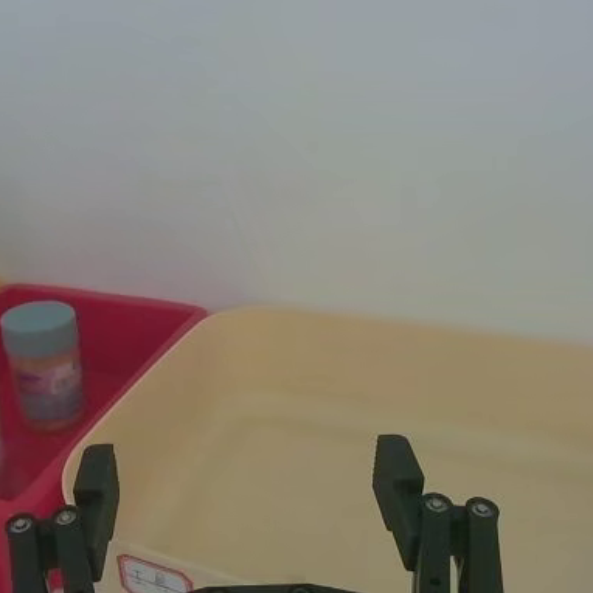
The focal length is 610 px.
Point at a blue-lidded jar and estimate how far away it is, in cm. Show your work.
Pixel: (38, 329)
Edges: (35, 303), (56, 429)
Apparent span = sqrt((56 - 35)**2 + (429 - 303)**2) = 128 px
True span ~ 8.6 cm
Distance = focal length * true span / apparent span = 610 * 8.6 / 128 = 41.0 cm
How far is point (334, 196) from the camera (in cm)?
38.8
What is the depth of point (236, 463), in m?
0.390
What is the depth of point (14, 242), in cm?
49.3
